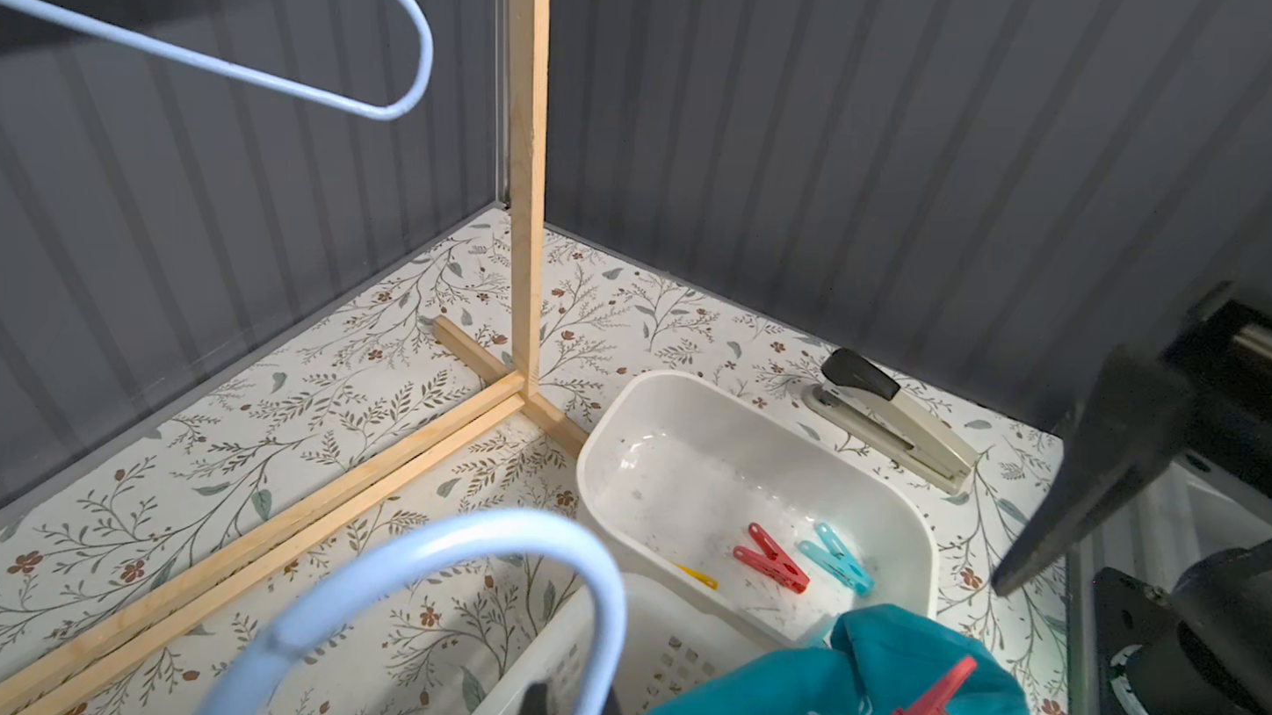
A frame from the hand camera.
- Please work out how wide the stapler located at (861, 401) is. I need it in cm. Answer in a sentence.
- The physical width of the stapler located at (861, 401) comes out to 5.6 centimetres.
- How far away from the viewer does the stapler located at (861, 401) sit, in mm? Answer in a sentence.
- The range from the camera to the stapler located at (861, 401) is 553 millimetres.
